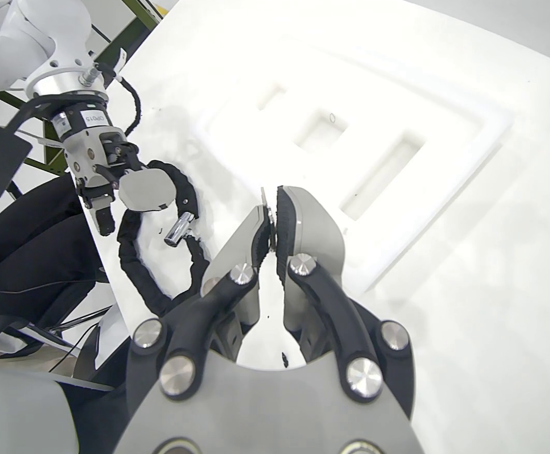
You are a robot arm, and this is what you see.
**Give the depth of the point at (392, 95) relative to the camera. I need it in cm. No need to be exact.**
About 23 cm.

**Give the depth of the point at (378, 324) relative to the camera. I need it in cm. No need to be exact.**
About 8 cm.

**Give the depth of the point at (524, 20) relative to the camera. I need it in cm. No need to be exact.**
About 72 cm.

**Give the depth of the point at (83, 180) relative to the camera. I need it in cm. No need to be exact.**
About 28 cm.

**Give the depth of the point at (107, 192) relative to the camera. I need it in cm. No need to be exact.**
About 30 cm.

